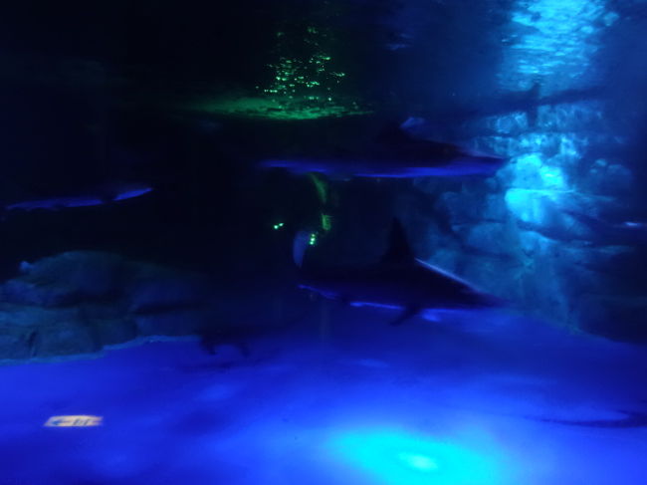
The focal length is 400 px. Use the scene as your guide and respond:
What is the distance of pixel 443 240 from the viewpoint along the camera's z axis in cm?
1509

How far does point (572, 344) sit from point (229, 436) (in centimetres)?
877

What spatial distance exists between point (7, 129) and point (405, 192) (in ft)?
40.5

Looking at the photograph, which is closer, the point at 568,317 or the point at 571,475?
the point at 571,475

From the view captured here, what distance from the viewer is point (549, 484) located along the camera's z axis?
4.26 m

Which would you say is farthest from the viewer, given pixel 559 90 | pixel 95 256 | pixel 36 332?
pixel 559 90

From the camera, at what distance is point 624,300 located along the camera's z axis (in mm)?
11297

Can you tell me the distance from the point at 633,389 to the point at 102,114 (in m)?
15.6

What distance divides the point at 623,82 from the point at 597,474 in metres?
18.7

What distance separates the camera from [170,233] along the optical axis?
11.1 meters

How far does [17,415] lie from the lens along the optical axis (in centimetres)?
546

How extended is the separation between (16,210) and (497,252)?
1457 cm

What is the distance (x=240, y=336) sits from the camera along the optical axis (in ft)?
30.0

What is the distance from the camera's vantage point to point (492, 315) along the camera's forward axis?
1189cm

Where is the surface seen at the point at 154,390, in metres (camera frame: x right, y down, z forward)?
(-2.66, 2.34, 6.38)

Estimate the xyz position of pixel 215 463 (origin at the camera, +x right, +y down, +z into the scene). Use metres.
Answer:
(-1.21, 2.47, 4.52)

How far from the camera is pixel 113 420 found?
211 inches

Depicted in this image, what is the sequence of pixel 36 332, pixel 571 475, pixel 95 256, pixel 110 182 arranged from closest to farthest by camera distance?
pixel 571 475, pixel 110 182, pixel 36 332, pixel 95 256

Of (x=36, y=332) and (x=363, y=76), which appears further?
(x=363, y=76)

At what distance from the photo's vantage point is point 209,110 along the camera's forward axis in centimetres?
1312

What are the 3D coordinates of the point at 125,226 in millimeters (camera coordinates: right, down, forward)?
(-5294, -427, 10820)

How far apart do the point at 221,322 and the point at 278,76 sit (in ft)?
21.3

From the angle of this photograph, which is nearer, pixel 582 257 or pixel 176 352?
pixel 176 352
